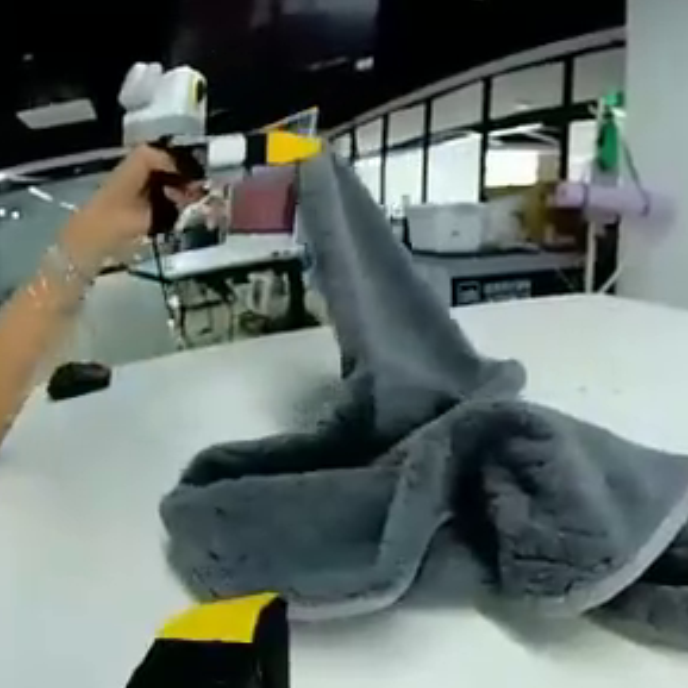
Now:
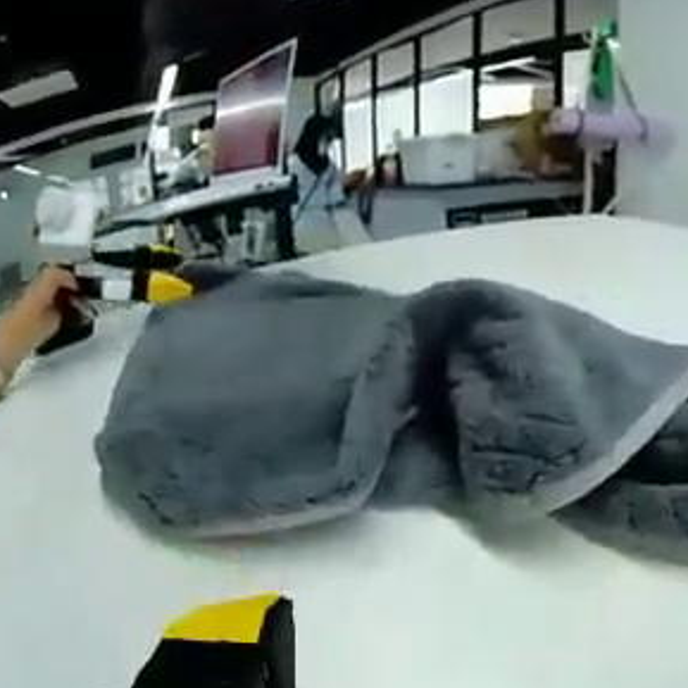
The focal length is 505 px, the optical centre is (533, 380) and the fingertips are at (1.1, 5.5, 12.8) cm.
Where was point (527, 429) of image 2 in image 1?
[565, 542]
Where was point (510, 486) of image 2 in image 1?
[550, 590]
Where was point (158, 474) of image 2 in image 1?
[206, 554]
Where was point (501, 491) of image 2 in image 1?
[540, 594]
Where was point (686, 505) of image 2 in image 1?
out of view
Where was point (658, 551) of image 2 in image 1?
[672, 642]
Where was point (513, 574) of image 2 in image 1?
[544, 664]
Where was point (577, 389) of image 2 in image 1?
[603, 503]
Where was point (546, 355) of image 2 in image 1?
[576, 473]
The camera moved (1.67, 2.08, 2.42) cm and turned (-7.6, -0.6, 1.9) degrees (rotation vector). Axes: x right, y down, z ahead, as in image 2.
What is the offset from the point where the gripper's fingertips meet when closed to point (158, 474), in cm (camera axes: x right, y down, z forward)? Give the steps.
Same point in image 1: (206, 554)
Lens distortion: too large to triangulate
Estimated depth: about 17.8 cm
Right of the camera: about -16.8 cm
Down from the camera: about 4.3 cm
Offset = (right, down, depth) - fingertips = (-16.8, 4.3, 17.8) - (1.1, 5.5, 12.8) = (-17.9, -1.2, 5.0) cm
Would closing now pinch that exact spot? no
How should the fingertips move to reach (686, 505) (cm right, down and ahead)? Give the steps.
Same point in image 1: out of view, so can't triangulate
Estimated depth: about 17.2 cm
Right of the camera: about 5.5 cm
Down from the camera: about 4.5 cm
Offset = (right, down, depth) - fingertips = (5.5, 4.5, 17.2) - (1.1, 5.5, 12.8) = (4.4, -1.0, 4.4) cm
Would closing now pinch that exact spot? no
